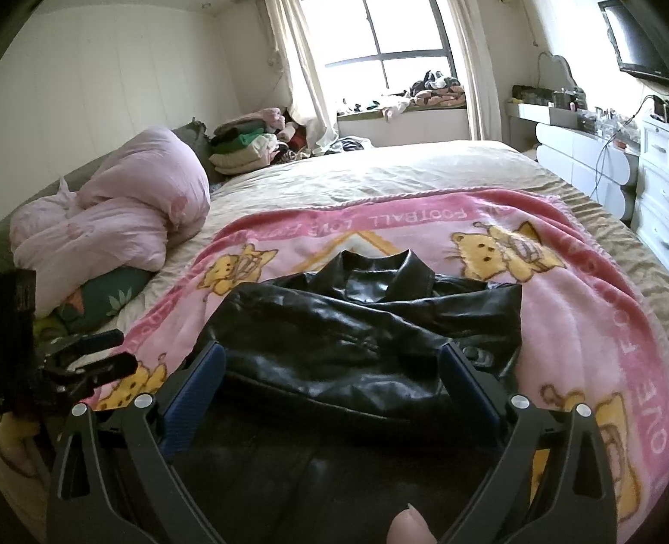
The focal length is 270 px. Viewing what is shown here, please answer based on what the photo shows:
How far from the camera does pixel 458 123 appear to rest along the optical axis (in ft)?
7.164

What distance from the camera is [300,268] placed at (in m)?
0.526

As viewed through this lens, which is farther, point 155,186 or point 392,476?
point 155,186

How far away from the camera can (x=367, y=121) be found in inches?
95.80

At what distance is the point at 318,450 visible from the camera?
21.3 cm

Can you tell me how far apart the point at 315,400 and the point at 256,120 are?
7.429 feet

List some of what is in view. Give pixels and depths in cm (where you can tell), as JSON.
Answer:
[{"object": "jacket", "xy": [355, 334], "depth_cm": 30.7}, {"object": "bundled pink duvet", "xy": [118, 221], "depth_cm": 57.1}, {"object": "window", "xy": [398, 41]}, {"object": "beige bed cover", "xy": [377, 170], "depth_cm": 106.4}]

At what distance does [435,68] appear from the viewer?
228.3 cm

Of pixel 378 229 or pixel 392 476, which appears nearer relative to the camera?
pixel 392 476

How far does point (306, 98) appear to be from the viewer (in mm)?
2211

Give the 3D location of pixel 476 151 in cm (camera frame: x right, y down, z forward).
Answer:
(70.2, -59.2, 107.0)

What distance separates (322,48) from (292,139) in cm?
158.8

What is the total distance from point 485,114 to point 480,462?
276.8 centimetres

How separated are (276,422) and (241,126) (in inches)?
84.21

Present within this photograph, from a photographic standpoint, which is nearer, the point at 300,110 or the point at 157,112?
the point at 157,112

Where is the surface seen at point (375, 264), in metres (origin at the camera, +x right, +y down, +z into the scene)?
(0.072, -0.013, 0.460)

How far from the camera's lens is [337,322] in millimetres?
326

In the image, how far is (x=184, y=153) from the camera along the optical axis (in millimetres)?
805
